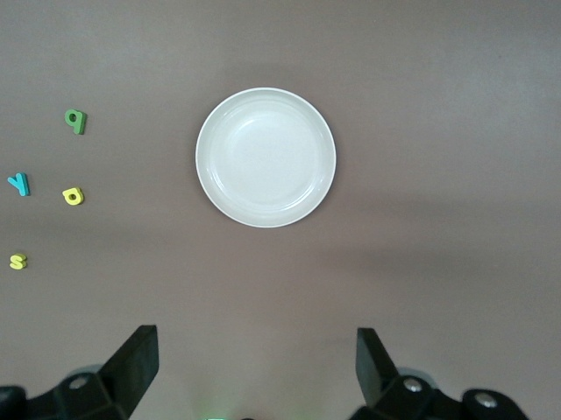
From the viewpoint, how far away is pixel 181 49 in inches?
18.28

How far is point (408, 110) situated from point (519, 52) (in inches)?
6.44

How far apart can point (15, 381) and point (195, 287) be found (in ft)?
1.304

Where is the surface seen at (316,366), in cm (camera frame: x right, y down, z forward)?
(6.0, 27.5, 59.9)

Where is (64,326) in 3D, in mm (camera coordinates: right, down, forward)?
(-381, 202, 586)

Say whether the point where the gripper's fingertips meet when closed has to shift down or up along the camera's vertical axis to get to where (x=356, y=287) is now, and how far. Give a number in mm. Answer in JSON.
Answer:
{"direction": "down", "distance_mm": 65}

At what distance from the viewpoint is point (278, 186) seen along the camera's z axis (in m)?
0.509

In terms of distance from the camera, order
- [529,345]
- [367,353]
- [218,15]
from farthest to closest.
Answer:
1. [529,345]
2. [218,15]
3. [367,353]

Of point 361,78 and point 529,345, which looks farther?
point 529,345

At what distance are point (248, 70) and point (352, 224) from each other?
273 mm

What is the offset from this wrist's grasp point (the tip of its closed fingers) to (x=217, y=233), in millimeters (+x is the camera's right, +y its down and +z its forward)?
(-91, -25, 371)

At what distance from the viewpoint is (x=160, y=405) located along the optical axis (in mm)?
629

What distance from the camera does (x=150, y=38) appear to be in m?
0.461

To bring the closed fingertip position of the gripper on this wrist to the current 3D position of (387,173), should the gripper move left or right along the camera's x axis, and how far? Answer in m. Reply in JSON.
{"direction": "right", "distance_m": 0.168}

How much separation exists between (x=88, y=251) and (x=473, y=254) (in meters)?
0.621

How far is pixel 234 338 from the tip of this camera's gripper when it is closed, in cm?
45.8

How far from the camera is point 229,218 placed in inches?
20.79

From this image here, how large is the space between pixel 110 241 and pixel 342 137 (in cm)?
39.8

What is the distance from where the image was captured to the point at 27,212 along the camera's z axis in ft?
1.737

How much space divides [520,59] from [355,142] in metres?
0.248

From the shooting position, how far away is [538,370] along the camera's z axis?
1.945ft

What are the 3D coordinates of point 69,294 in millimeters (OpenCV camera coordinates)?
(-360, 141, 568)

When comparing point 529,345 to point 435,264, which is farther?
point 529,345

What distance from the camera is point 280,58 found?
0.466 metres

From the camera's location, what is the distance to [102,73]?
47.4 cm

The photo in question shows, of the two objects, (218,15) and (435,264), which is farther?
(435,264)

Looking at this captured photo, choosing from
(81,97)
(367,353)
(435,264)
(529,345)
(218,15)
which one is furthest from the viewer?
(529,345)
